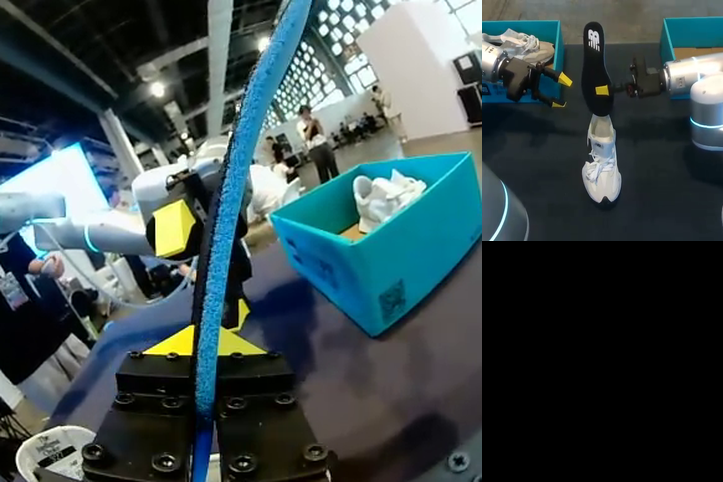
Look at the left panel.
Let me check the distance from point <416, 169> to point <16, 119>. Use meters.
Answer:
Estimated: 6.687 meters.
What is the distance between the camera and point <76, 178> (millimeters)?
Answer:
Close to 1581 millimeters.
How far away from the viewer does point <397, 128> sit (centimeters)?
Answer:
Estimated at 493.7 centimeters.
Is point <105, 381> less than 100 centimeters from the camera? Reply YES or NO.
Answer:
YES
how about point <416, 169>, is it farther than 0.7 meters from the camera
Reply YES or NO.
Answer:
NO
